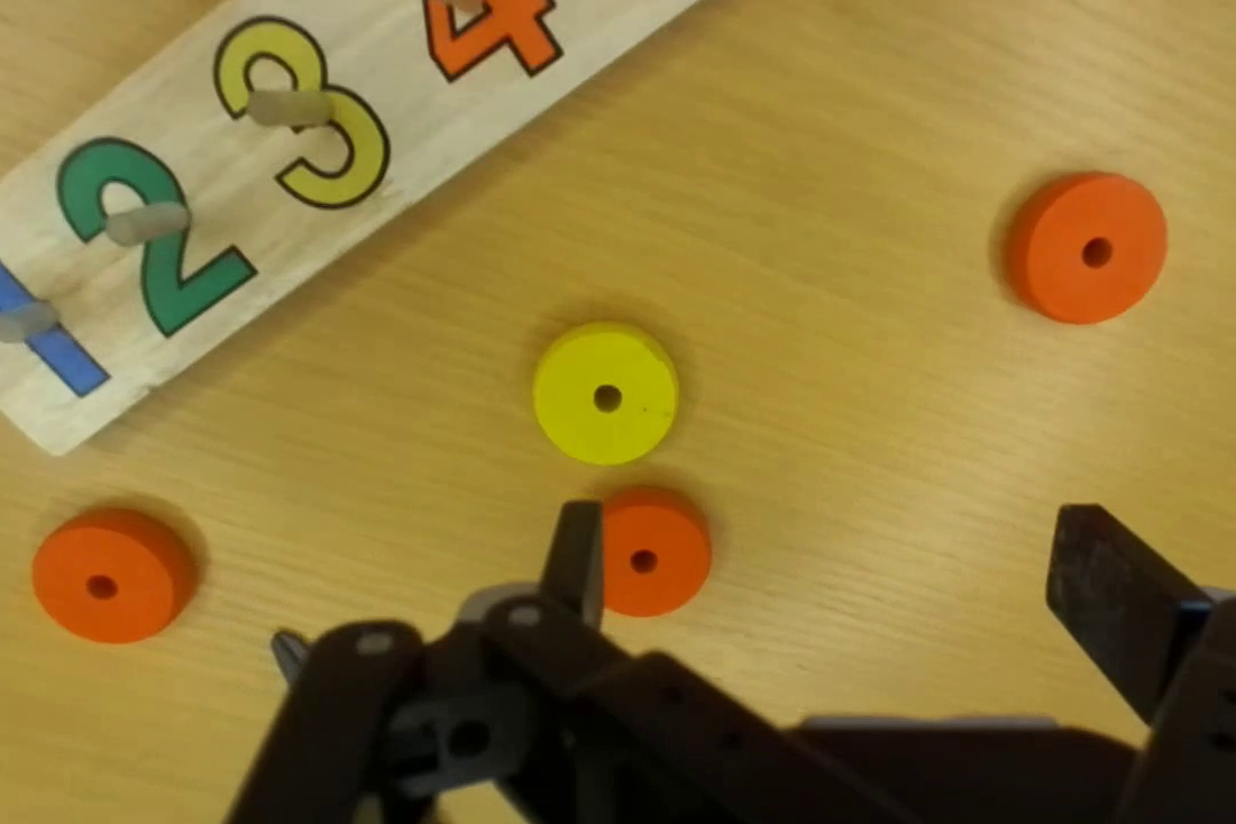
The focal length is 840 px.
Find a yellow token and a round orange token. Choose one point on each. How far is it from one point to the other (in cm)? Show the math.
Yellow token: pixel (604, 393), depth ≈ 21.3 cm
Round orange token: pixel (1087, 236), depth ≈ 20.4 cm
Difference in the image plane ≈ 12.4 cm
Depth difference = 21.3 - 20.4 = 0.9 cm
Straight-line distance = √(difference in the image plane² + depth difference²) = √(12.4² + 0.9²) = 12.4 cm
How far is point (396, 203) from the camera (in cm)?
19.0
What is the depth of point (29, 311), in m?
0.187
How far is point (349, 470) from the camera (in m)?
0.223
